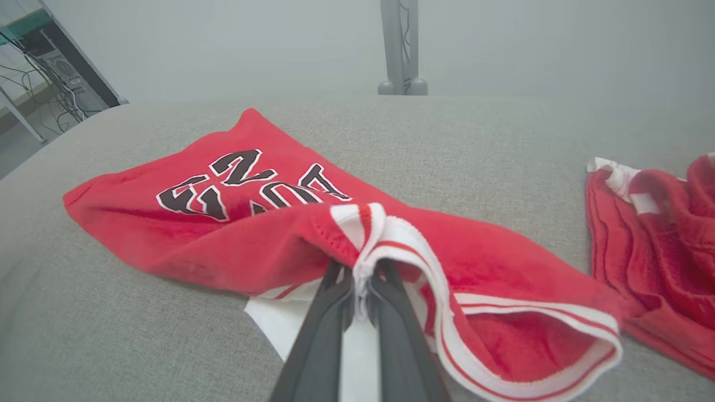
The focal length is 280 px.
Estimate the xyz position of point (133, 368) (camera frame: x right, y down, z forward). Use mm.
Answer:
(-155, 118, 184)

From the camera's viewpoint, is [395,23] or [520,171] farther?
[395,23]

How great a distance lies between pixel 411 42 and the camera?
1.836 feet

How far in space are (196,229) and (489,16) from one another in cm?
57.7

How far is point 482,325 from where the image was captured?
140 millimetres

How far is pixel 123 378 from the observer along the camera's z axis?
181 millimetres

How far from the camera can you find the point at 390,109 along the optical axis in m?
0.343

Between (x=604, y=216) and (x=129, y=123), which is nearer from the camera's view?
(x=604, y=216)

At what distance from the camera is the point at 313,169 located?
23.5 cm

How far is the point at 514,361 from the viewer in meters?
0.128

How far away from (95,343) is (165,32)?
2.462 ft

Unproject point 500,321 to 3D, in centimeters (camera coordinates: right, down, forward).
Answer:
(7.5, 6.2, 14.0)

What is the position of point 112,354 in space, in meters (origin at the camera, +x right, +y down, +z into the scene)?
(-0.179, 0.114, 0.193)

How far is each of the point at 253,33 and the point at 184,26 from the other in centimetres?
18.5

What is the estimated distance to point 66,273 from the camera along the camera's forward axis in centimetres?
25.6

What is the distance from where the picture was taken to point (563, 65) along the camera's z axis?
50.2 cm

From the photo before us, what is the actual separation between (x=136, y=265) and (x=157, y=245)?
0.109 ft

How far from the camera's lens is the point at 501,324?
13.9 cm

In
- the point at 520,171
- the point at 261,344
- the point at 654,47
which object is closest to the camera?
the point at 261,344

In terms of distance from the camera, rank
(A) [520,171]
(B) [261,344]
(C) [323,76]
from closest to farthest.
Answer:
(B) [261,344] < (A) [520,171] < (C) [323,76]

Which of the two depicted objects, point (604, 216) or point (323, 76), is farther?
point (323, 76)

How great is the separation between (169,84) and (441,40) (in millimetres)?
758

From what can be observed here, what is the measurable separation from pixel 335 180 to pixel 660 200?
224 mm
